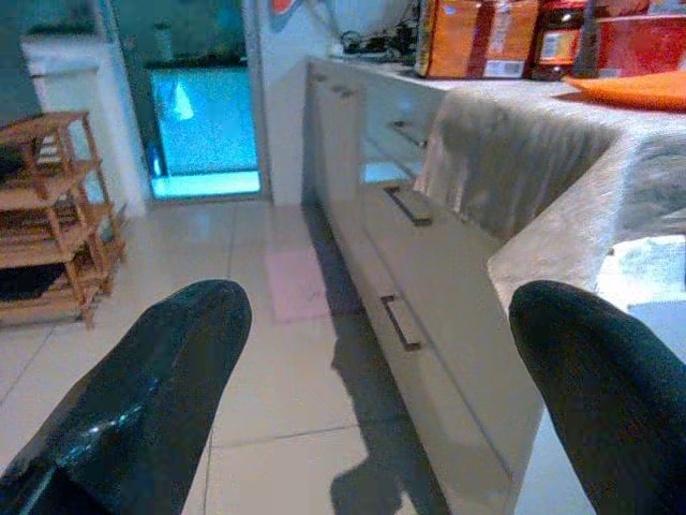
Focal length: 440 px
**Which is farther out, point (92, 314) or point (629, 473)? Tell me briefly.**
The farther one is point (92, 314).

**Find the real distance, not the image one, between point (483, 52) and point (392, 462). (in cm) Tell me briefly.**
82.2 cm

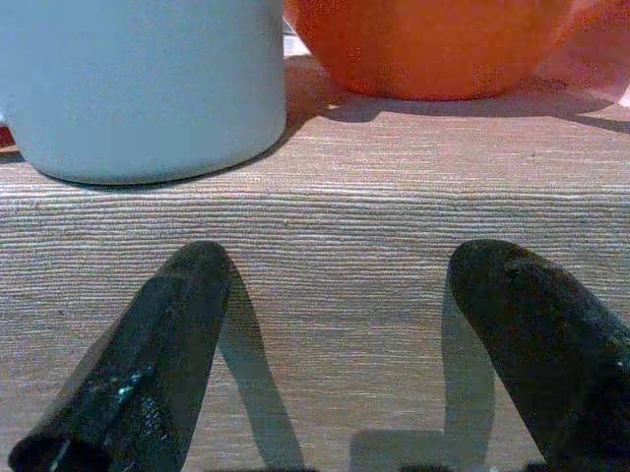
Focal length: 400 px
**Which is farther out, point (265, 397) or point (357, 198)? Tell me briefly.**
The farther one is point (265, 397).

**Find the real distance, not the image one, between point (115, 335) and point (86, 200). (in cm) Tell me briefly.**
5.0 cm

